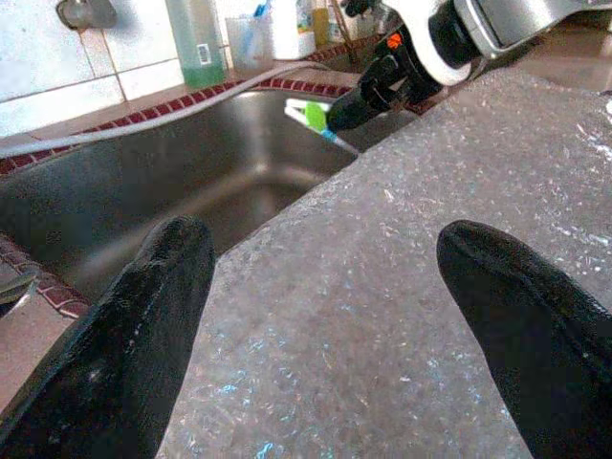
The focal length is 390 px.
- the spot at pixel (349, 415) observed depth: 12.3cm
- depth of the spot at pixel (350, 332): 14.5cm
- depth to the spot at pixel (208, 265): 9.7cm
